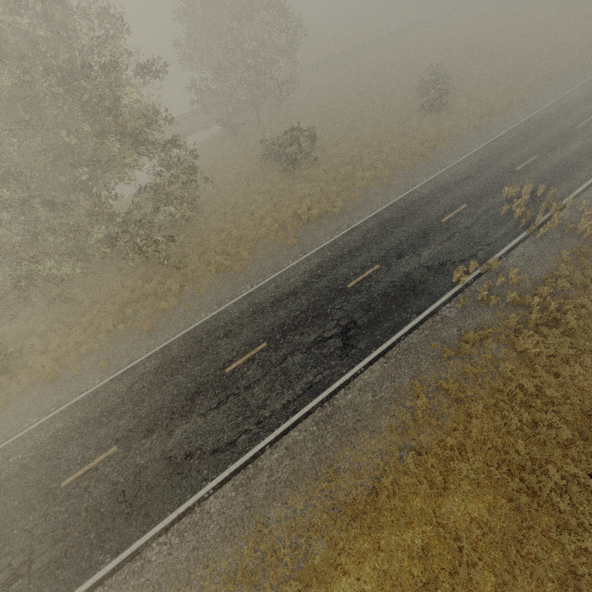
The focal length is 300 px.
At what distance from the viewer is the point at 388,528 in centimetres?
949

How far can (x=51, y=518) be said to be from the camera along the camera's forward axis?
10.9 meters

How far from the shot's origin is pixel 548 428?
34.6ft

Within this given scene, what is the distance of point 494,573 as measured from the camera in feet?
28.0

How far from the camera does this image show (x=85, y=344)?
1580 centimetres

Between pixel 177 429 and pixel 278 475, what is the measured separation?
463 cm

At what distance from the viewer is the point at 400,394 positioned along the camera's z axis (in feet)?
39.2

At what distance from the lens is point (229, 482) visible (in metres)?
10.9

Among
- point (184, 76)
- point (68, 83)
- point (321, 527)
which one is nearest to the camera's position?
point (321, 527)

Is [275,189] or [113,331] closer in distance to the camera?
[113,331]

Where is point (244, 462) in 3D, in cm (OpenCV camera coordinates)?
(-193, 628, 1114)

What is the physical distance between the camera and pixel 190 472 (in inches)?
440

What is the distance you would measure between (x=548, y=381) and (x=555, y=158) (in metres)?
17.0

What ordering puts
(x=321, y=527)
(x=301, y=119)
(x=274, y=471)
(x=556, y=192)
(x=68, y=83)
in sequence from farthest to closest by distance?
1. (x=301, y=119)
2. (x=556, y=192)
3. (x=68, y=83)
4. (x=274, y=471)
5. (x=321, y=527)

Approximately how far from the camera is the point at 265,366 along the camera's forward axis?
1339 centimetres

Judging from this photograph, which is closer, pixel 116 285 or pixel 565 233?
pixel 565 233

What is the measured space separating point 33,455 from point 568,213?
29166 mm

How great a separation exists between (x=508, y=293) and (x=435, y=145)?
15.3 meters
